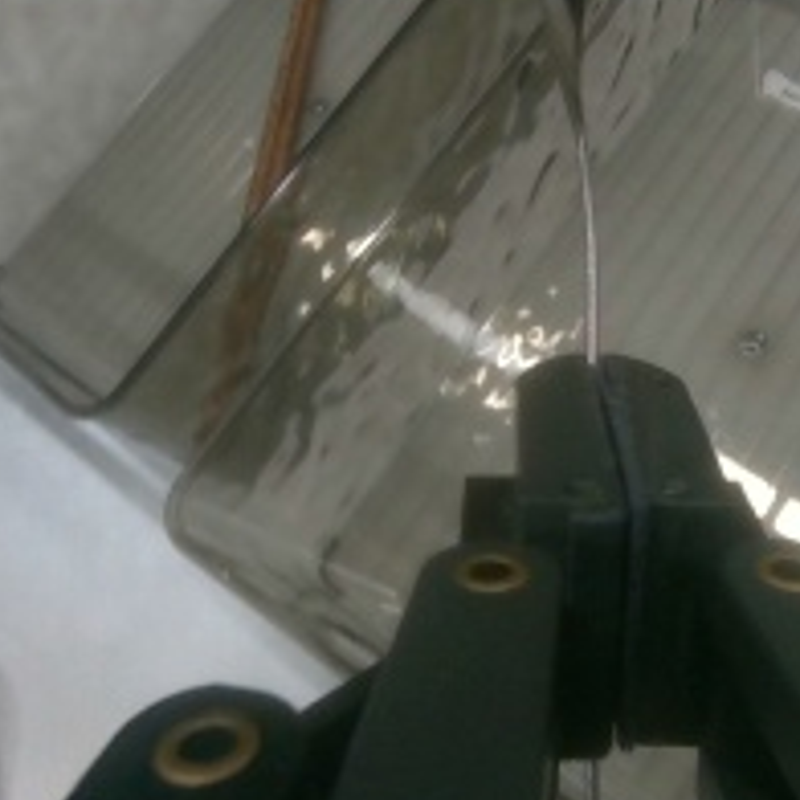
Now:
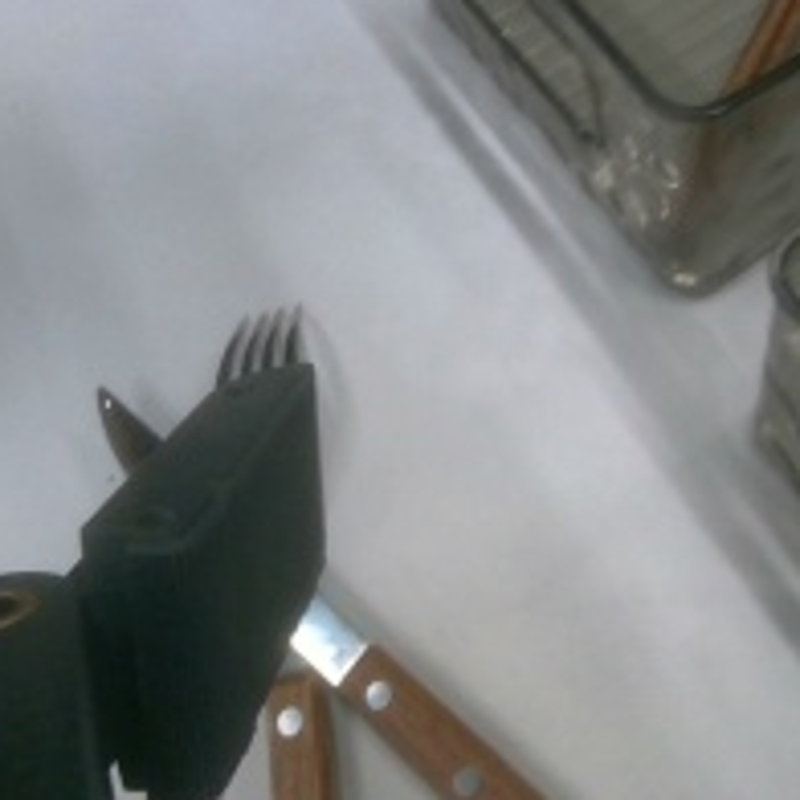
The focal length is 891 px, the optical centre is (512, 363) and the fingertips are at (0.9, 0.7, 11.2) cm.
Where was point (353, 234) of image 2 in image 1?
out of view
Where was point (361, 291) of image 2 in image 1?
out of view
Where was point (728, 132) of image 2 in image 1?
[145, 410]
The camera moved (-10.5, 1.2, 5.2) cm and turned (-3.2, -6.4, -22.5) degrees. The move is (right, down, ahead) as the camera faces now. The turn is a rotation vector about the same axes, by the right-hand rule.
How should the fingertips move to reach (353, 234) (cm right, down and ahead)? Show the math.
Same point in image 1: out of view, so can't triangulate
Estimated depth ≈ 26.5 cm
Right of the camera = (x - centre x) × depth / focal length = (353 - 512) × 26.5 / 891 = -4.7 cm
Down from the camera = (y - centre y) × depth / focal length = (234 - 363) × 26.5 / 891 = -3.8 cm
Offset = (right, down, depth) - fingertips = (-4.7, -3.8, 26.5) - (0.9, 0.7, 11.2) = (-5.6, -4.5, 15.3) cm
Is that point where the fingertips would close? no
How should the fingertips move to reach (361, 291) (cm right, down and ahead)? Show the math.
Same point in image 1: out of view, so can't triangulate
Estimated depth ≈ 25.6 cm
Right of the camera = (x - centre x) × depth / focal length = (361 - 512) × 25.6 / 891 = -4.3 cm
Down from the camera = (y - centre y) × depth / focal length = (291 - 363) × 25.6 / 891 = -2.1 cm
Offset = (right, down, depth) - fingertips = (-4.3, -2.1, 25.6) - (0.9, 0.7, 11.2) = (-5.2, -2.8, 14.4) cm
Is that point where the fingertips would close? no
